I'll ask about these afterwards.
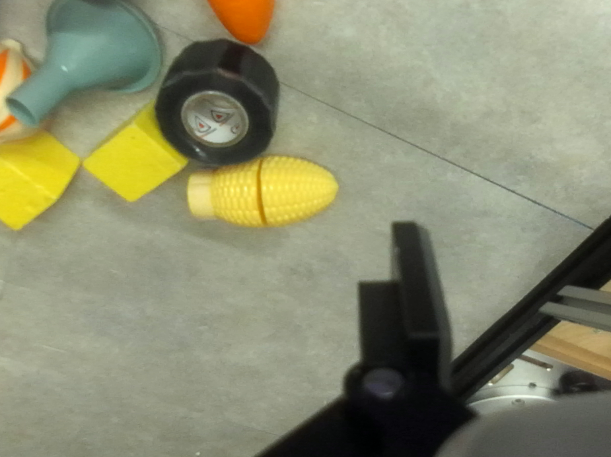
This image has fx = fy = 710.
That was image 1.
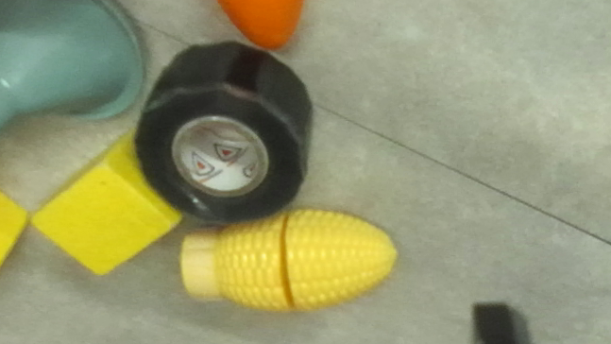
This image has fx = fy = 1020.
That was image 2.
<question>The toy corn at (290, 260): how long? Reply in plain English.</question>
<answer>In real life, the toy corn at (290, 260) is about 7.9 cm long.</answer>
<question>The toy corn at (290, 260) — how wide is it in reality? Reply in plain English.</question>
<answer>The physical width of the toy corn at (290, 260) comes out to 3.6 cm.</answer>
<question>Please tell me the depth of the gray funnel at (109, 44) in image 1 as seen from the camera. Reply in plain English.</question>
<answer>Relative to the camera, the gray funnel at (109, 44) in image 1 sits at a depth of 32.2 cm.</answer>
